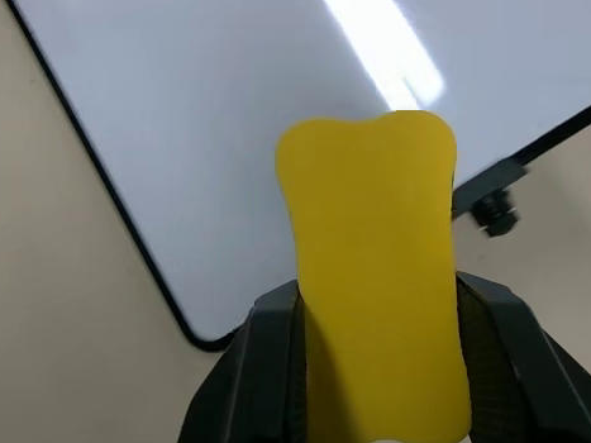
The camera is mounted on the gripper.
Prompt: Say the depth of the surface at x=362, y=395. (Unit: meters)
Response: roughly 0.084m

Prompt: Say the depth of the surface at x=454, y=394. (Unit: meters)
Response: roughly 0.081m

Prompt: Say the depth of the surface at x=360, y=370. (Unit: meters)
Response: roughly 0.085m

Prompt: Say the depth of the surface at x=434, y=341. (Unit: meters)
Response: roughly 0.084m

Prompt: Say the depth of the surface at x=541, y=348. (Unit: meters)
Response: roughly 0.066m

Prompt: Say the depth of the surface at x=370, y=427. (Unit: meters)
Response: roughly 0.083m

